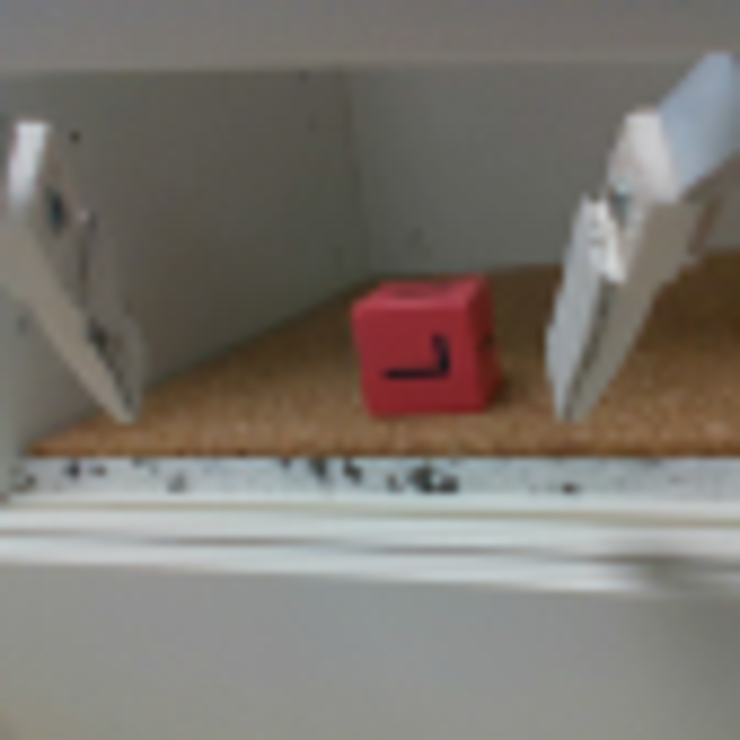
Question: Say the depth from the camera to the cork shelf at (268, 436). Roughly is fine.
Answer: approx. 28 cm

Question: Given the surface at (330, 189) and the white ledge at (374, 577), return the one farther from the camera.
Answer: the surface at (330, 189)

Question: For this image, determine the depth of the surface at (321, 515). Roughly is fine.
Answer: approx. 25 cm

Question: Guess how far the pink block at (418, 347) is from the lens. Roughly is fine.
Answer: approx. 27 cm

